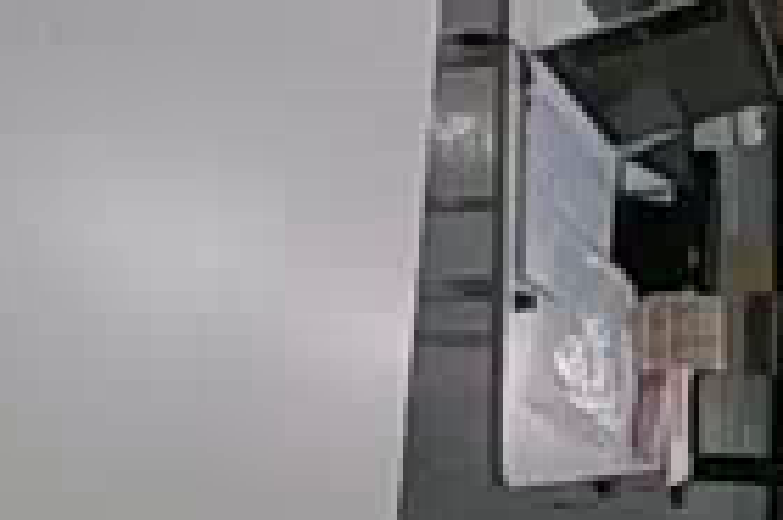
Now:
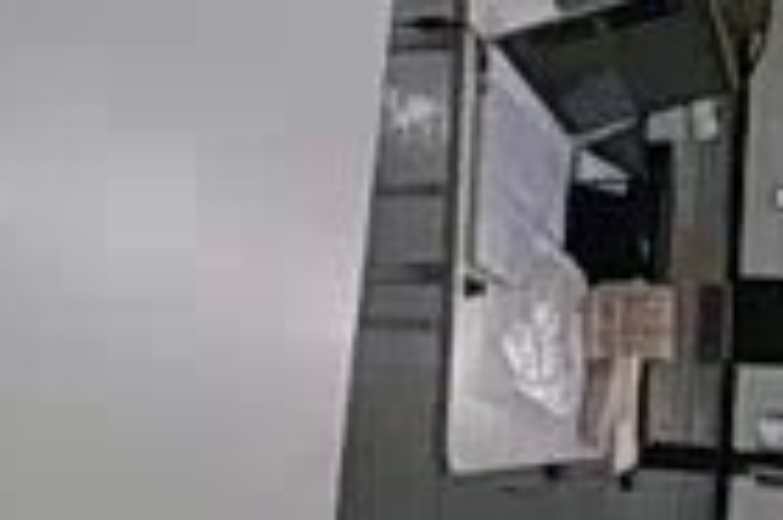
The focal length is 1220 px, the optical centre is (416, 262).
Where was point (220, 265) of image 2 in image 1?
[278, 282]
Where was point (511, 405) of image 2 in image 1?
[564, 419]
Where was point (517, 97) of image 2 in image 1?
[561, 110]
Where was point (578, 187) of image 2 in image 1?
[625, 198]
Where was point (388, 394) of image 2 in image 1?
[443, 410]
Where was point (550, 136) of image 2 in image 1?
[595, 149]
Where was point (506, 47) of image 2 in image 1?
[549, 60]
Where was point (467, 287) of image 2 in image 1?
[516, 302]
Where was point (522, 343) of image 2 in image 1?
[573, 357]
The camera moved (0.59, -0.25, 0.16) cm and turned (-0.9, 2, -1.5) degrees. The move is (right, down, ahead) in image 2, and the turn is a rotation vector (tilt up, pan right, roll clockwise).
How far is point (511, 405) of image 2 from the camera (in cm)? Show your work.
Match in image 1: (564, 419)
Lens distortion: small
With the camera's turn undone = (564, 419) rotated by (0.9, -2, 1.5) degrees = (517, 402)
Shift in x = 517 - 511 = 6 px, too small to triangulate
Depth by eye ≈ 142.8 cm
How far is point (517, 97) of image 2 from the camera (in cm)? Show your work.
Match in image 1: (561, 110)
Lens distortion: small
With the camera's turn undone = (561, 110) rotated by (0.9, -2, 1.5) degrees = (522, 94)
Shift in x = 522 - 517 = 5 px, too small to triangulate
Depth by eye ≈ 138.5 cm
